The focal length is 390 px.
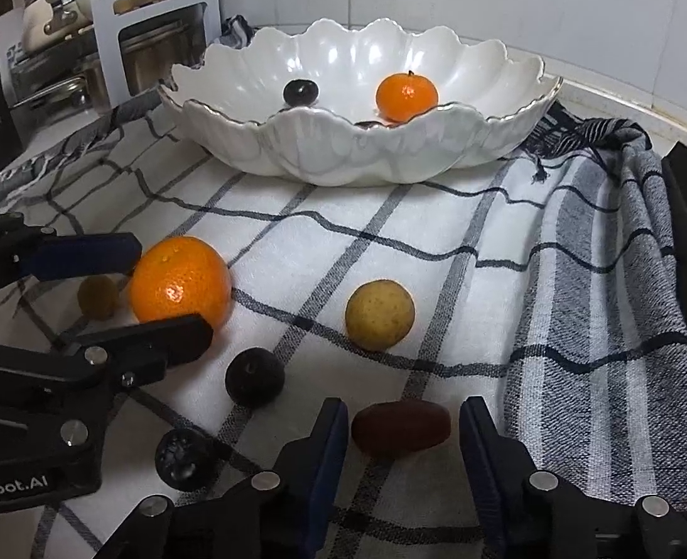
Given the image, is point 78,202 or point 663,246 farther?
point 78,202

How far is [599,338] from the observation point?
0.133 meters

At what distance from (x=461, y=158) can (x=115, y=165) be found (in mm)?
285

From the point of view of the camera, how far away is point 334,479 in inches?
3.50

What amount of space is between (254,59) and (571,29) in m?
0.303

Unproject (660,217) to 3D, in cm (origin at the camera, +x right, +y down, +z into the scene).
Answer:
(15.1, -3.3, 13.9)

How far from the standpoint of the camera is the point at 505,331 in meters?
0.149

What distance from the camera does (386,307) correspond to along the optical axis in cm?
14.0

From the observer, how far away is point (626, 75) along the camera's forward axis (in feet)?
0.870

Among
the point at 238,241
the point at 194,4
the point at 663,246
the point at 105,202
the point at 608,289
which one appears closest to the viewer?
the point at 663,246

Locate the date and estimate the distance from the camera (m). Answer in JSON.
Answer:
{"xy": [400, 427], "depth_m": 0.111}

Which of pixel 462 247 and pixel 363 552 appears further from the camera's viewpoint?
pixel 462 247

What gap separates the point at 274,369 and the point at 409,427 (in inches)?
2.09

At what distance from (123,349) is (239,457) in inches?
2.13

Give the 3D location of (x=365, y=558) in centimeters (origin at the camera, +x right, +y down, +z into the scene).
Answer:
(0.4, 8.2, 9.4)

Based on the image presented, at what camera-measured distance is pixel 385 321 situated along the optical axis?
0.138 m

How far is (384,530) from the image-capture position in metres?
0.099

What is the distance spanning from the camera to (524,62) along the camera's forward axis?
0.845 ft
